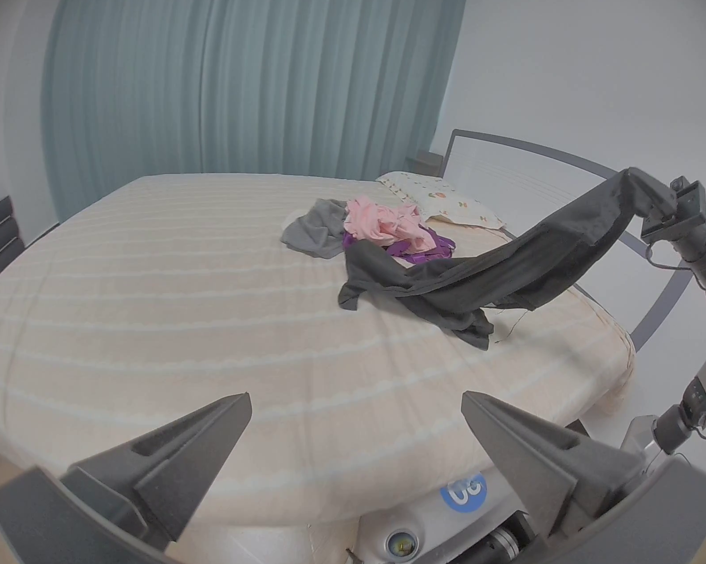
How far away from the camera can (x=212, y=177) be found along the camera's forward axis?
108.1cm

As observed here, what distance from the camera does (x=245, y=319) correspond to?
1.145ft

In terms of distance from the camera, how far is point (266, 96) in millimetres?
1205

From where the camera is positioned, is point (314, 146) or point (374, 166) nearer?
point (314, 146)

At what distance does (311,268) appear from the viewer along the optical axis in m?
0.493

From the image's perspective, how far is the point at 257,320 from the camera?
35.2 centimetres

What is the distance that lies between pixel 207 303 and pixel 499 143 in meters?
1.381

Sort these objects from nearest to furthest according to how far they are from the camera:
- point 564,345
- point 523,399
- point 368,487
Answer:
point 368,487
point 523,399
point 564,345

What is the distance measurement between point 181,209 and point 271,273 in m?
0.531

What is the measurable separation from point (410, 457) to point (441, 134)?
6.220 feet

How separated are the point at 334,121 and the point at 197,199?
3.648ft

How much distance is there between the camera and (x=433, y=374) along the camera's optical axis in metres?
0.317

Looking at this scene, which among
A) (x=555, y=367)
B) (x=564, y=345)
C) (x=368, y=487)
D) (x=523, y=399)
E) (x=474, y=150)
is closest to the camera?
(x=368, y=487)

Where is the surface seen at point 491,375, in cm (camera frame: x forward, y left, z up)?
(32.5, -22.6, -15.3)

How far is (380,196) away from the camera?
1103mm

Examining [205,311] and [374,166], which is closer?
[205,311]

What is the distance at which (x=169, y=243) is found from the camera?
1.608 feet

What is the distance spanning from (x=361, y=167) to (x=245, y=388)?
1.714 metres

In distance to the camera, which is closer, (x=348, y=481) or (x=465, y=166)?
(x=348, y=481)

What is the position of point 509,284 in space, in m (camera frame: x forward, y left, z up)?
(0.294, -0.227, -0.003)

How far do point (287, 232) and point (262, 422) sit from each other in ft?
1.422

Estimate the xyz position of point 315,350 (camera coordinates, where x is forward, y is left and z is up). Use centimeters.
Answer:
(32.7, 5.5, -9.9)

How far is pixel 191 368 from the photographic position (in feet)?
0.854
